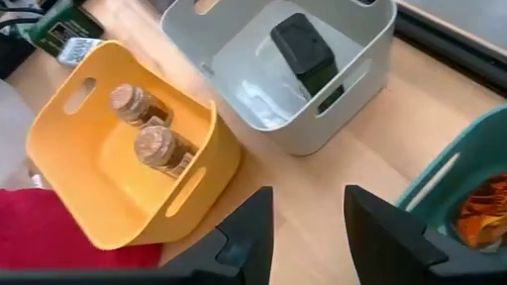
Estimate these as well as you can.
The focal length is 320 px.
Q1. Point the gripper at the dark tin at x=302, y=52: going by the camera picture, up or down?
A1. up

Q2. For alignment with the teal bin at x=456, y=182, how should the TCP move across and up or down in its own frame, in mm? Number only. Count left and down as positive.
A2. (-116, 48)

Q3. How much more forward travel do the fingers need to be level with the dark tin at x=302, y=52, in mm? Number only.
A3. 147

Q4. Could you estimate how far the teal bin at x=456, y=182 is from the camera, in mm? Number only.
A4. 226

